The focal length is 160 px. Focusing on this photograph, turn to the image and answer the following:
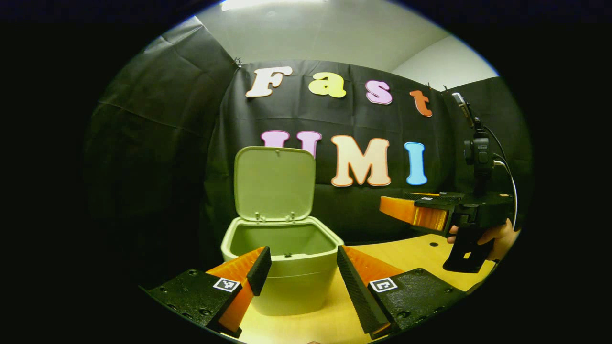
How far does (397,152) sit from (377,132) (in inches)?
6.75

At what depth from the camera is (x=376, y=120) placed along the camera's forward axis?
752 mm

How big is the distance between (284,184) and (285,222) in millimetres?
111

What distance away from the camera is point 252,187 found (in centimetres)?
33.0

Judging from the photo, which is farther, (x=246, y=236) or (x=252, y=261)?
(x=246, y=236)

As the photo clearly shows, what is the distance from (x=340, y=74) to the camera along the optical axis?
77.2 centimetres

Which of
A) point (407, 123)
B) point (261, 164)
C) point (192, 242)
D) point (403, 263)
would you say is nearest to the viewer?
point (261, 164)

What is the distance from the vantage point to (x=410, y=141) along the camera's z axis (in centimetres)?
73.1

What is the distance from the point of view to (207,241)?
0.734 meters

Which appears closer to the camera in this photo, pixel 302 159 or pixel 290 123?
pixel 302 159

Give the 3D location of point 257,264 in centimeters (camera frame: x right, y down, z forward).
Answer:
(-4.0, 8.6, 9.9)

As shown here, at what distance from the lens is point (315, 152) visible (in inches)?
29.70

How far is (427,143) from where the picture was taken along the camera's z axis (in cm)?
71.3

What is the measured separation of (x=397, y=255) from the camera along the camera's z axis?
468 millimetres

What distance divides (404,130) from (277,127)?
29.16 inches

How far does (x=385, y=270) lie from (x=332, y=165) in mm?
689

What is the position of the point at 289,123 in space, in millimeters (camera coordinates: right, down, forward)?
(-88, -305, 760)

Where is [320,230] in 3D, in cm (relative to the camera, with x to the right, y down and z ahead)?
(3.2, 14.7, 32.2)

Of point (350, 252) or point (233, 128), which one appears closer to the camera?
point (350, 252)

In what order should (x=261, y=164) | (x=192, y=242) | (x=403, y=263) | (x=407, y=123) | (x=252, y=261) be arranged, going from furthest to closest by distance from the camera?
(x=407, y=123), (x=192, y=242), (x=403, y=263), (x=261, y=164), (x=252, y=261)

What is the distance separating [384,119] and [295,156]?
0.701m

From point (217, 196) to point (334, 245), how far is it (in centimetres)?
78.8

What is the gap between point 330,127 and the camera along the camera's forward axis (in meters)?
0.758
